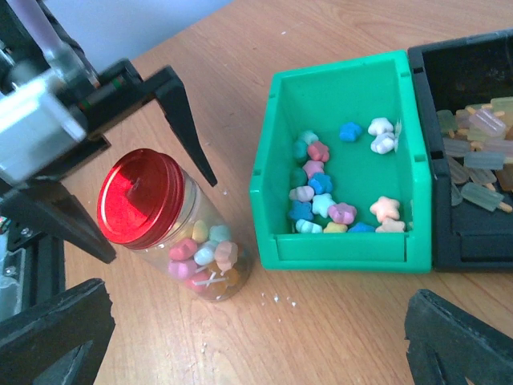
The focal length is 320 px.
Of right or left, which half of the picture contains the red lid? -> left
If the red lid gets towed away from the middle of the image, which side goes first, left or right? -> left
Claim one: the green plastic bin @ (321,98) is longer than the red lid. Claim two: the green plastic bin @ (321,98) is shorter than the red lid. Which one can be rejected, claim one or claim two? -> claim two
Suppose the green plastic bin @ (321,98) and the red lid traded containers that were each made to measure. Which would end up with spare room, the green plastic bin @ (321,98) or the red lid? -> the red lid
